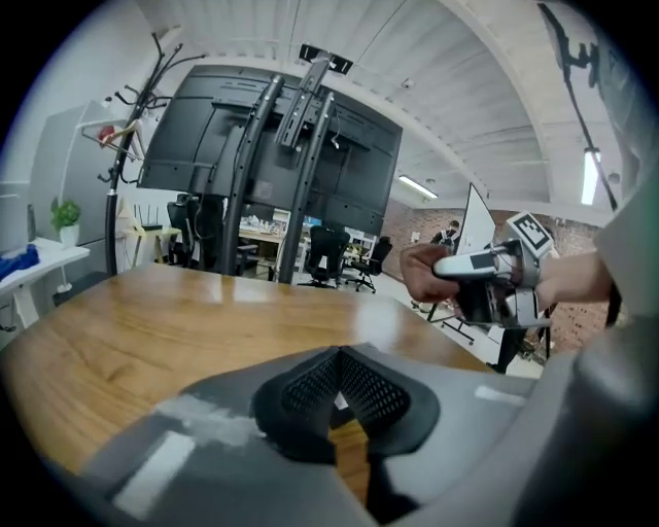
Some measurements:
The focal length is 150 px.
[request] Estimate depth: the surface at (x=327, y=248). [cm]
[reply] The surface at (x=327, y=248) lies at roughly 198.4 cm from the camera.
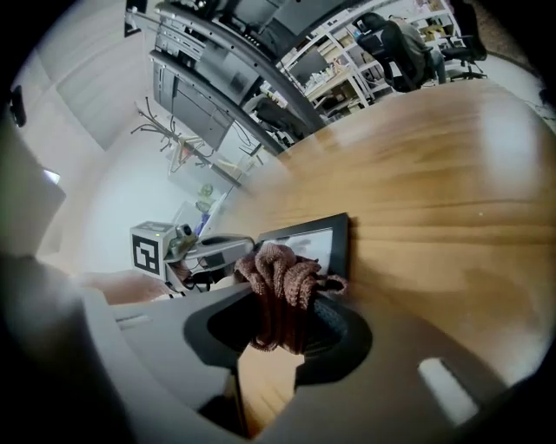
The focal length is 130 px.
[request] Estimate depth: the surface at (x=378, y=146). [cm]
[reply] The surface at (x=378, y=146) lies at roughly 14.7 cm from the camera.
